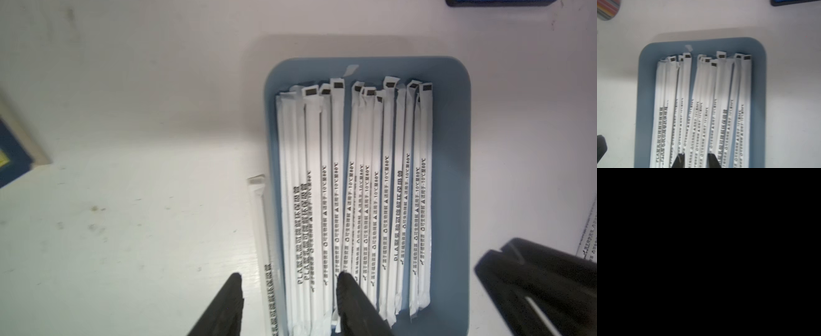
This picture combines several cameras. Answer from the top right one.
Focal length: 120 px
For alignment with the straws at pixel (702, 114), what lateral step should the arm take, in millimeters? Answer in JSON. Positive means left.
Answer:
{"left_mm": -16}
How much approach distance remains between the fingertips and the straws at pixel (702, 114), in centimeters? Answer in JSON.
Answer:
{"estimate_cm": 10.1}
